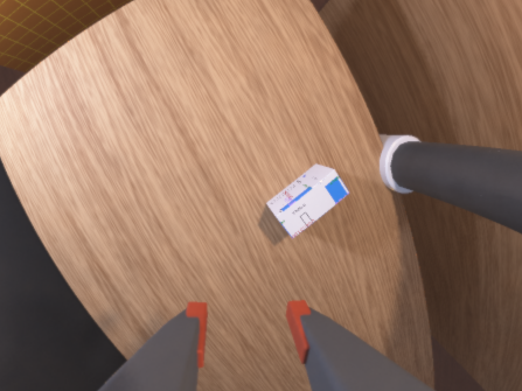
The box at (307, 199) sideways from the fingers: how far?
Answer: Looks like 91 mm to the right.
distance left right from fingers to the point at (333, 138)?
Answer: Looks like 150 mm to the right.
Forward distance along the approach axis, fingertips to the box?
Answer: 232 mm along the approach axis.
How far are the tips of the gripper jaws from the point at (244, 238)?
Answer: 314 mm away.
